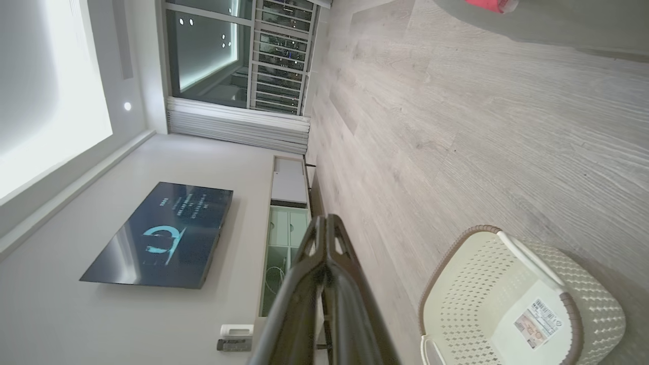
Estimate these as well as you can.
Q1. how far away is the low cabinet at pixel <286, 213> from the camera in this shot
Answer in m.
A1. ~2.096 m.

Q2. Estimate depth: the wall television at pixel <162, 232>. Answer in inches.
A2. ~81.2 in.

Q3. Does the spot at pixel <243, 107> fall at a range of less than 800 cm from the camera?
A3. Yes.

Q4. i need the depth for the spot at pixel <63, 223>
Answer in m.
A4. ~2.034 m.

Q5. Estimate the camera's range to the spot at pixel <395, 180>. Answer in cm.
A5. ~107.3 cm.

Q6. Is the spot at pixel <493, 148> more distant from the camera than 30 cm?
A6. Yes.

